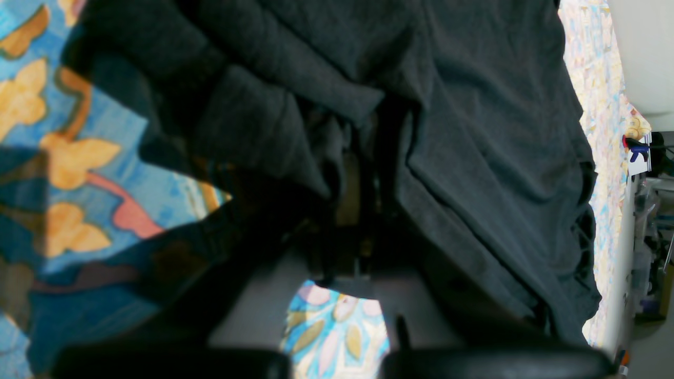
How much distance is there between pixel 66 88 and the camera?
0.070 metres

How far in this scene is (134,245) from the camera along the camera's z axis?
0.262ft

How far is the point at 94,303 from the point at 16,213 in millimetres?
28

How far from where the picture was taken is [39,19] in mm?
65

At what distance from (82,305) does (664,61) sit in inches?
39.98

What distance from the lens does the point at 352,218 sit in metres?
0.097

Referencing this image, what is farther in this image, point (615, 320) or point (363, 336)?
point (615, 320)

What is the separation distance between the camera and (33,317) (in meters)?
0.068

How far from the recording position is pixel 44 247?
0.069m

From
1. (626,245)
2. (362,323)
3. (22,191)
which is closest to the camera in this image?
(22,191)

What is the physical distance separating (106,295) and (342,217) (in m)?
0.069

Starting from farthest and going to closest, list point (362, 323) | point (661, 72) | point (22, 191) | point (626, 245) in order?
point (626, 245) → point (661, 72) → point (362, 323) → point (22, 191)

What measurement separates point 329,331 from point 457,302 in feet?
0.251

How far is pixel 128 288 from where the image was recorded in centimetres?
7.9

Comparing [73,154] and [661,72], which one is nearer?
[73,154]

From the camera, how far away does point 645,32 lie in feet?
1.879

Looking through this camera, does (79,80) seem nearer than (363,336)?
Yes

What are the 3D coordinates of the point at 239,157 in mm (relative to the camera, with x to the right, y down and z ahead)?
(-33, -11, 91)

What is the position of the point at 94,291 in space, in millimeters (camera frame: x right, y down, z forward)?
(-65, 26, 75)

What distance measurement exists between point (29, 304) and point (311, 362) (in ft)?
0.297

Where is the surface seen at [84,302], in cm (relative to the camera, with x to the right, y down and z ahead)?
(-6.7, 2.9, 7.3)

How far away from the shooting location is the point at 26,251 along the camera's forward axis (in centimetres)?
6.7
